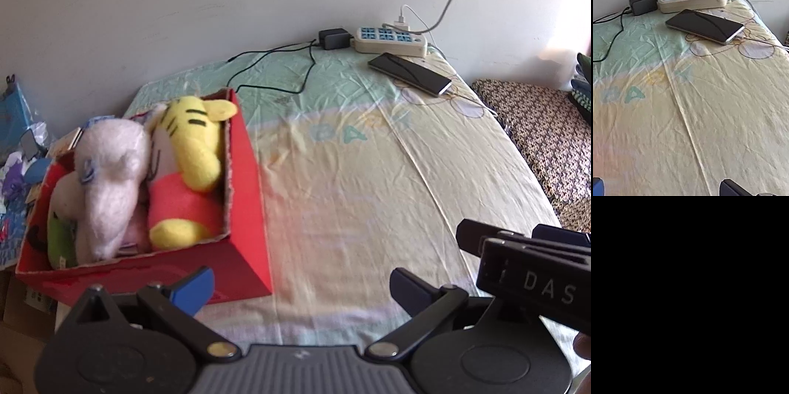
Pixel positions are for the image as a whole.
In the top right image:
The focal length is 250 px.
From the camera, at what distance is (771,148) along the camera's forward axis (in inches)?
11.80

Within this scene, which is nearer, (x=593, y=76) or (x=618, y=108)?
(x=618, y=108)

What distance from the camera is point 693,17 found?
1.777ft

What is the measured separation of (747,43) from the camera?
1.511ft

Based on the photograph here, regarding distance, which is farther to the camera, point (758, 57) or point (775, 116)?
point (758, 57)

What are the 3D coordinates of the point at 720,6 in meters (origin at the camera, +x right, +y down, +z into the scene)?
(0.073, -0.217, 0.571)

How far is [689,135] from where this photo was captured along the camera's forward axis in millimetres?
335

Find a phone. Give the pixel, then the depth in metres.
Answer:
(705,26), 0.508 metres

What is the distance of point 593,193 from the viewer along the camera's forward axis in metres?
0.111

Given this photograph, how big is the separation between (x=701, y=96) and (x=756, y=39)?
0.175 meters

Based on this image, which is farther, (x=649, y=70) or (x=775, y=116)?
(x=649, y=70)

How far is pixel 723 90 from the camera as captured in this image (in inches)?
15.08

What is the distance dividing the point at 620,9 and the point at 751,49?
1.340 ft

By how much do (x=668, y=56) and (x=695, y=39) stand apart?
6.9 centimetres

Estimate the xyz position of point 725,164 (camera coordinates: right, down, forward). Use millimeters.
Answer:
(42, 78, 295)

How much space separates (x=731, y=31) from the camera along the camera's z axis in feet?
1.566

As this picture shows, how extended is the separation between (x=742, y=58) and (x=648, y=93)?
17.2 centimetres

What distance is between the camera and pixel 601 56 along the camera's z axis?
0.515m
